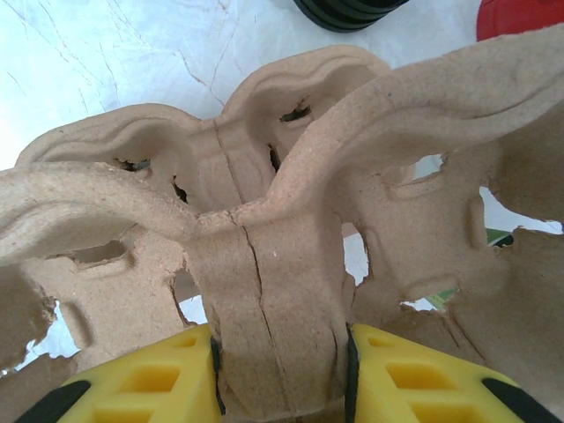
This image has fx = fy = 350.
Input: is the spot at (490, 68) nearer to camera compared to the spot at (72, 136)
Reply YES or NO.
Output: YES
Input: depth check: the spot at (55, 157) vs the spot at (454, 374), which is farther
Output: spot at (55, 157)
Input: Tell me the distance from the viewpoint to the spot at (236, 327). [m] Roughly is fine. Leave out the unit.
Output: 0.07
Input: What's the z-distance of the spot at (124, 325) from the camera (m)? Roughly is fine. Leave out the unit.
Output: 0.12
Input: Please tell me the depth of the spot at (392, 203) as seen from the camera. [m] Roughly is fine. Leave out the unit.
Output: 0.10
